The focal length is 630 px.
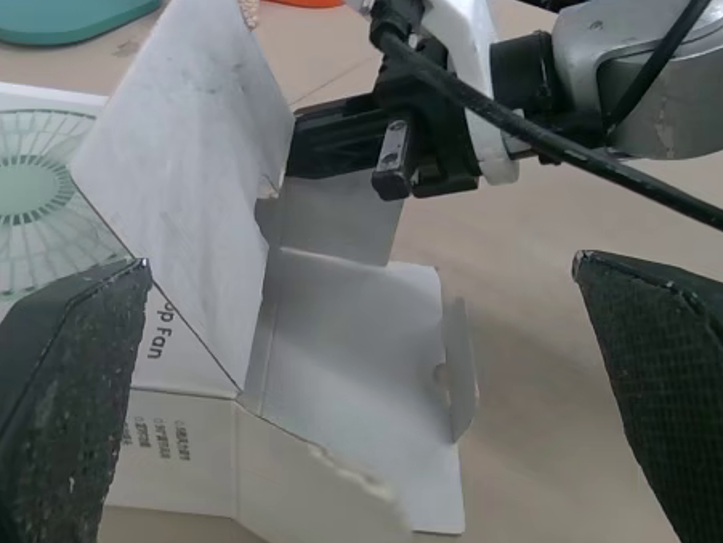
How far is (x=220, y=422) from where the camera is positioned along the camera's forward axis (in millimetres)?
186

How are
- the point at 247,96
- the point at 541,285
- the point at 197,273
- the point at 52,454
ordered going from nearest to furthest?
the point at 52,454, the point at 197,273, the point at 247,96, the point at 541,285

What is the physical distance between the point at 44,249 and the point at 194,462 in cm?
8.2

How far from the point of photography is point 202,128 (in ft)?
0.618

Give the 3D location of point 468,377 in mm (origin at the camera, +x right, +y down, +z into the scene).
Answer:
(48, 47, 285)

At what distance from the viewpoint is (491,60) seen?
0.231 m

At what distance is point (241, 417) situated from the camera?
0.184 meters

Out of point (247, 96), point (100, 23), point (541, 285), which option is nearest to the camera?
point (247, 96)

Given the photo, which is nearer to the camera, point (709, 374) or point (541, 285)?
point (709, 374)

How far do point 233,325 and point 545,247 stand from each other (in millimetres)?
237

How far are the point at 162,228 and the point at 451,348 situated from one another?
0.179 meters

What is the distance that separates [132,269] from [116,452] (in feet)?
0.087

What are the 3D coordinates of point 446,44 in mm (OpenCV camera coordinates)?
(29, -79, 215)

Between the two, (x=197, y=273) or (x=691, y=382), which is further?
(x=197, y=273)

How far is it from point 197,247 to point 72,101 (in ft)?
0.413

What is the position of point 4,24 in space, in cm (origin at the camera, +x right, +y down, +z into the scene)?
(-28.2, -19.5, 47.0)

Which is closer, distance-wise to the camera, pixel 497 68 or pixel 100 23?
pixel 497 68

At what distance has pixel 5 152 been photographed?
0.731 feet

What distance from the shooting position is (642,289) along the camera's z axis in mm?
84

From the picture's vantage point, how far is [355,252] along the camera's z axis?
0.317m

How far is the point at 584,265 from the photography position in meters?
0.100

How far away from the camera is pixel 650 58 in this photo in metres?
0.212
